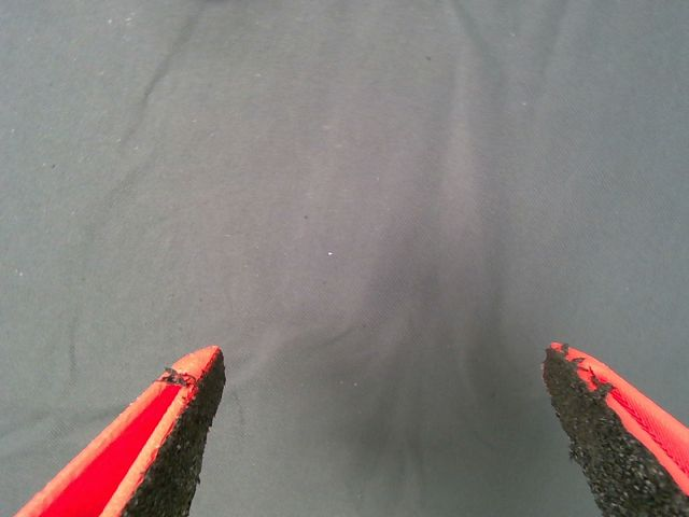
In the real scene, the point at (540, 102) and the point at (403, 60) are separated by 78 millimeters, point to point.
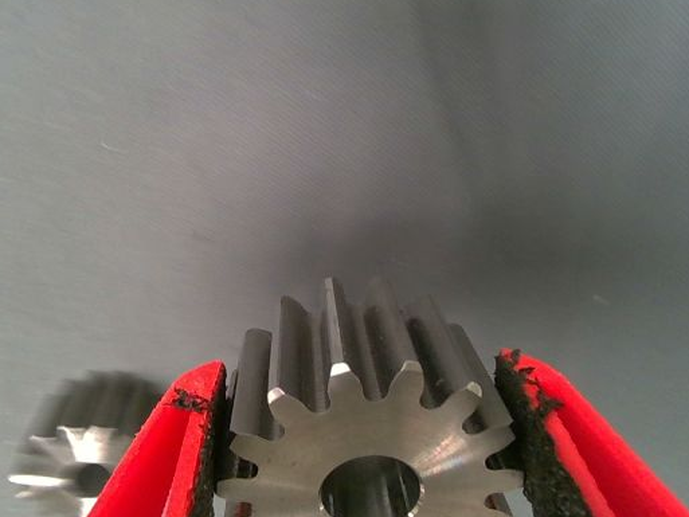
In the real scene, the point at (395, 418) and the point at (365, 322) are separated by 17 millimeters, point to point.
